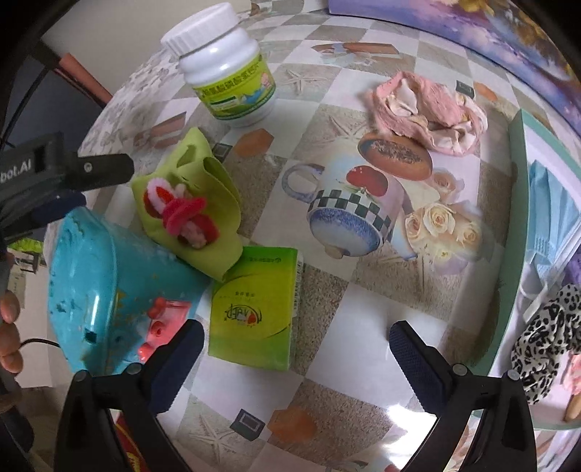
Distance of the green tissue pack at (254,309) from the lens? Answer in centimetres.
10.5 cm.
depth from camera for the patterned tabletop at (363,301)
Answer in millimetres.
117 mm.
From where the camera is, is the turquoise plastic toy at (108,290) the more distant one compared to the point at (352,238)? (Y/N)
N.
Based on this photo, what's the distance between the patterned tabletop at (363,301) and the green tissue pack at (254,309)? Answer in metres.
0.058 m.
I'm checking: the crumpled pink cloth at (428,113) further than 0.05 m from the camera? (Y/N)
Y.
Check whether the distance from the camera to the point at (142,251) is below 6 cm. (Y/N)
N.
